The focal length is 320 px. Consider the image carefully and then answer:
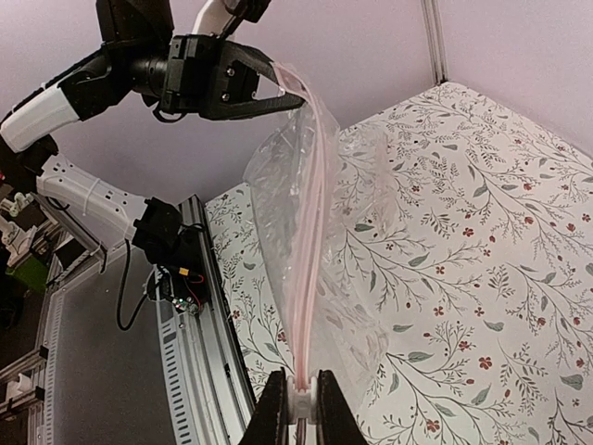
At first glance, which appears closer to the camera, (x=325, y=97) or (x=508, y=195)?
(x=508, y=195)

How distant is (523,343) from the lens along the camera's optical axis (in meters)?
0.296

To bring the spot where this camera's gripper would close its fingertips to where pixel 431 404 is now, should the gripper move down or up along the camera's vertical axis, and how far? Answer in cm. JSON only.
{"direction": "down", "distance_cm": 15.8}

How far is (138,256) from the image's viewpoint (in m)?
0.663

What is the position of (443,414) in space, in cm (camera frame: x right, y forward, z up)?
(16.4, 28.4, -21.9)

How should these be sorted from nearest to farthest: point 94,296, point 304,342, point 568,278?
point 304,342, point 568,278, point 94,296

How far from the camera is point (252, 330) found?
44.7 centimetres

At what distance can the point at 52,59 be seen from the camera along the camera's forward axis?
1.379ft

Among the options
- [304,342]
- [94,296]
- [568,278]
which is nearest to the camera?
[304,342]

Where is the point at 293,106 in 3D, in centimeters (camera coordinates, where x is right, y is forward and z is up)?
(-0.3, 22.5, 8.5)

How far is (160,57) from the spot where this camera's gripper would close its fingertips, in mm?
288

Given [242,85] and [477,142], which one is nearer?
[242,85]

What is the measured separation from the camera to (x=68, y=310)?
634mm

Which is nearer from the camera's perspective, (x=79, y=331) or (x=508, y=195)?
(x=508, y=195)

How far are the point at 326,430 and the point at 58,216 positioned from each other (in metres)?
0.788

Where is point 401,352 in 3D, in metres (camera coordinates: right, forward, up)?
(0.128, 0.353, -0.163)

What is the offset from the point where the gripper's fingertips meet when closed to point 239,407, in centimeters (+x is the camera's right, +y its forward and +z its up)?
(-7.9, 27.5, -19.8)

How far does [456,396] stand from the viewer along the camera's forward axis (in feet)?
0.958

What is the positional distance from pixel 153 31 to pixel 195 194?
52.3cm

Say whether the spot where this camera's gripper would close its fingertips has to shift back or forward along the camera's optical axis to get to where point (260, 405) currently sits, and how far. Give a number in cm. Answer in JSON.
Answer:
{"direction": "back", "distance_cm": 2.2}

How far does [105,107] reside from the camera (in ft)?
0.904

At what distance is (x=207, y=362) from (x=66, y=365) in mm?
395

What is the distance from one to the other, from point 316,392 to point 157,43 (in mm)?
306

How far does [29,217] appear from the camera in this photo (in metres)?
0.967

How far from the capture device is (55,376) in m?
0.502

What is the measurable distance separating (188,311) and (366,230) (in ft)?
1.063

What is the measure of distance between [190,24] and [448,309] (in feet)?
2.116
